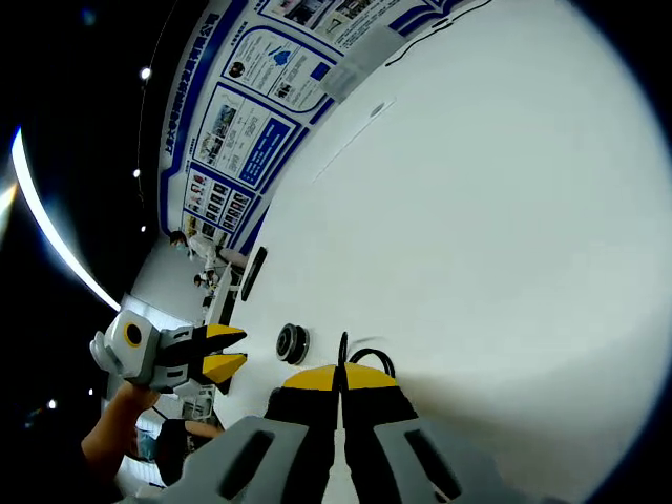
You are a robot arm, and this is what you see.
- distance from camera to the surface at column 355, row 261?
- 0.7 feet.
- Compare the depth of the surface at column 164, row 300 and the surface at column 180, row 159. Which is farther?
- The surface at column 164, row 300.
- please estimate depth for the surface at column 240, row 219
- 10.3 feet.
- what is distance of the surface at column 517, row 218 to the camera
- 0.3 feet.
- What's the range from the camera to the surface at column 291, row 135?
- 6.8 feet.
